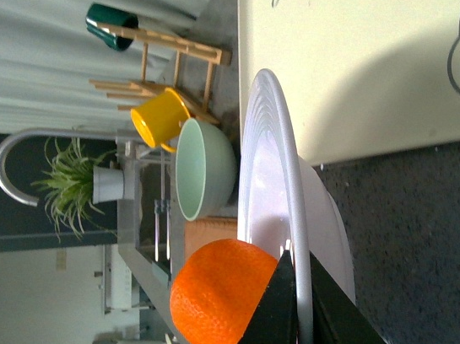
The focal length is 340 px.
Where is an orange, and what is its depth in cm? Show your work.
Pixel: (219, 285)
Endpoints: (190, 343), (241, 241)
Size in pixels = sqrt((241 - 190)**2 + (343 - 241)**2) = 114 px
True size ~ 5.6 cm
Depth = focal length * true size / size in pixels = 340 * 5.6 / 114 = 16.7 cm
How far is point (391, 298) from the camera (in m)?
0.22
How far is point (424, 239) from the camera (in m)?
0.20
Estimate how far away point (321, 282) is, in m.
0.08
